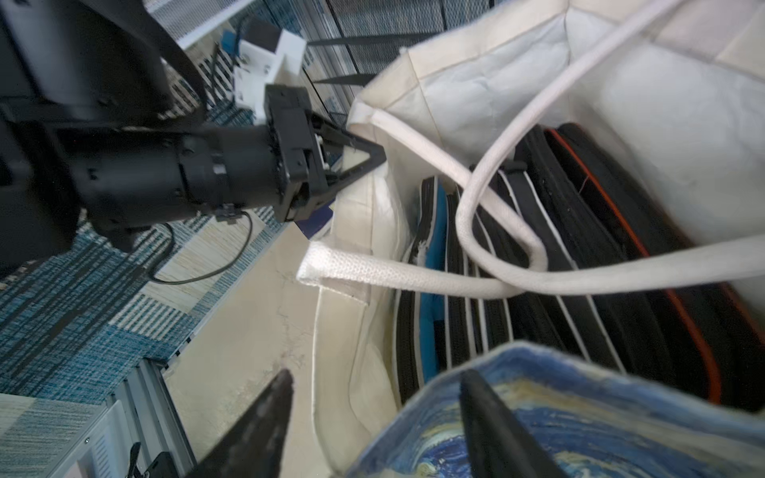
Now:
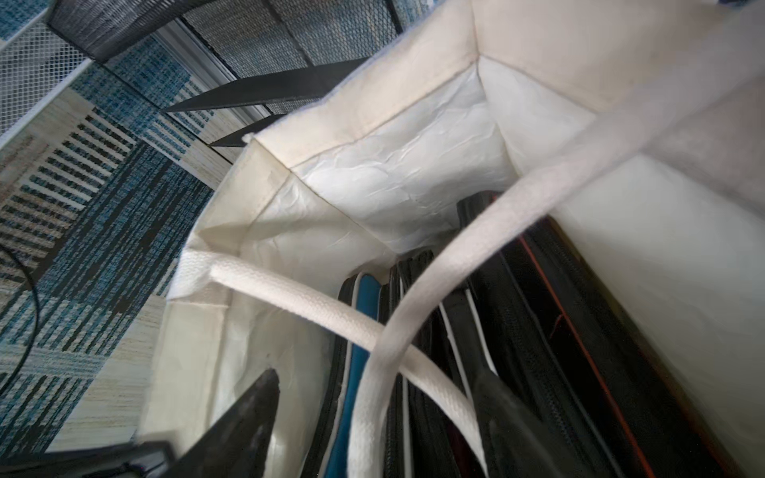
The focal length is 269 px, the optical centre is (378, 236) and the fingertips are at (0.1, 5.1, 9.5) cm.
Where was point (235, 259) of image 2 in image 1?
[386, 113]
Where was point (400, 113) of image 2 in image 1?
[512, 40]
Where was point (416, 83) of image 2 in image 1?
[529, 18]
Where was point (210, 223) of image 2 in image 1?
[365, 97]
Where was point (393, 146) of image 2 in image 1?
[498, 66]
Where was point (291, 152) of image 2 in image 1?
[426, 65]
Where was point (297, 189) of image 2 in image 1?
[418, 95]
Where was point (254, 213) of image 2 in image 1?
[388, 102]
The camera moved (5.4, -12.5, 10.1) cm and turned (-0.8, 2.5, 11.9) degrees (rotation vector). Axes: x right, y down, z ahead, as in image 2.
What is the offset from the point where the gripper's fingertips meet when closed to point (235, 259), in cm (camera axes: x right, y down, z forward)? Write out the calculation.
In image 1: (386, 113)
Lens distortion: small, but non-square pixels can throw off triangulation
Depth: about 14.3 cm
Right of the camera = (x - centre x) * depth / focal length = (235 - 378) * 14.3 / 269 = -7.6 cm
Down from the camera = (y - centre y) * depth / focal length = (259 - 236) * 14.3 / 269 = 1.2 cm
Offset = (right, down, depth) - fingertips = (-7.6, 1.2, 14.3) - (0.1, 5.1, 9.5) = (-7.7, -3.9, 4.8) cm
Between the fingers? no
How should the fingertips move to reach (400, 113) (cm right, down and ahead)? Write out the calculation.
In image 1: (512, 40)
Lens distortion: small, but non-square pixels can throw off triangulation
Depth: about 14.0 cm
Right of the camera: about 1.1 cm
Down from the camera: about -6.0 cm
Offset = (right, down, depth) - fingertips = (1.1, -6.0, 14.0) - (0.1, 5.1, 9.5) = (1.0, -11.1, 4.5) cm
Between the fingers? no
